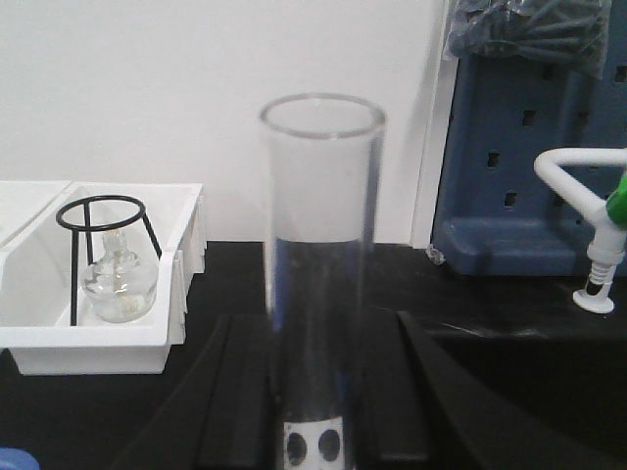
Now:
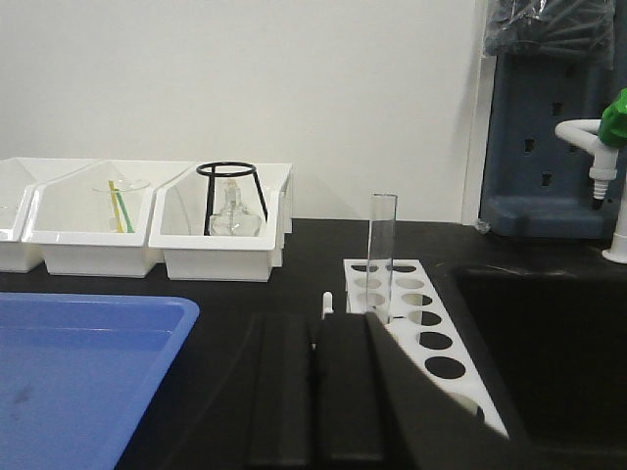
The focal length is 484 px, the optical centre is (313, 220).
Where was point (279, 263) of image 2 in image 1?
[180, 340]
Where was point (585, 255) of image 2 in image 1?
[554, 299]
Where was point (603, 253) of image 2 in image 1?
[575, 296]
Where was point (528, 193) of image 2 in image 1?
[488, 214]
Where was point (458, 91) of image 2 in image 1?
[412, 91]
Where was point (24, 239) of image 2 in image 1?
out of view
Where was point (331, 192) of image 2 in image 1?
[256, 210]
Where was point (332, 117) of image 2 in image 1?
[254, 120]
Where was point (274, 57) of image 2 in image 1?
[173, 40]
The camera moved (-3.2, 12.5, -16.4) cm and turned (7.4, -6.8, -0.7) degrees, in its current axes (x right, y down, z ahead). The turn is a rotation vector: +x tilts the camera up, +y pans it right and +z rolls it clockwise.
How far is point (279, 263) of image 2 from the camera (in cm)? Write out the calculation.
Same point in image 1: (180, 340)
Lens distortion: small
Corrected for the turn = (180, 340) rotated by (-7.4, 6.8, 0.7) degrees = (234, 404)
Disparity in y = 404 − 263 = 141 px
Pixels from centre = 404 − 220 = 184 px
Depth = (focal length × move down − pixels from centre × move ahead) ÷ disparity = (484 × 12.5 − 184 × (-16.4)) ÷ 141 = (6050 − (-3017.6)) ÷ 141 = 9067.6 ÷ 141 = 64.3 cm
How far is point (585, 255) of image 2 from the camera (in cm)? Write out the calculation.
Same point in image 1: (554, 299)
Lens distortion: small
Corrected for the turn = (554, 299) rotated by (-7.4, 6.8, 0.7) degrees = (639, 377)
Disparity in y = 377 − 255 = 122 px
Pixels from centre = 377 − 220 = 157 px
Depth = (focal length × move down − pixels from centre × move ahead) ÷ disparity = (484 × 12.5 − 157 × (-16.4)) ÷ 122 = (6050 − (-2574.8)) ÷ 122 = 8624.8 ÷ 122 = 70.7 cm
